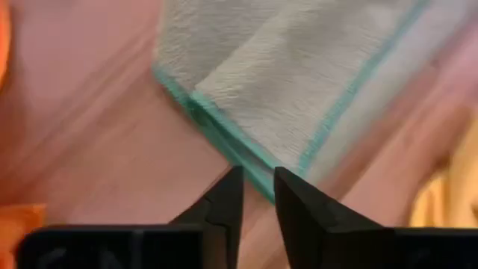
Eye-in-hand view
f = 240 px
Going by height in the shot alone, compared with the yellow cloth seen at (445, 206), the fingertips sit higher.
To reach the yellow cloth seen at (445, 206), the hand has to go right.
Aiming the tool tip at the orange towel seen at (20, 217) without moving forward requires 111 millimetres to the left and 16 millimetres down.
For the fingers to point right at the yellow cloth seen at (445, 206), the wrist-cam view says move down.
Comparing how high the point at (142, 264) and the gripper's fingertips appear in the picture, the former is lower.
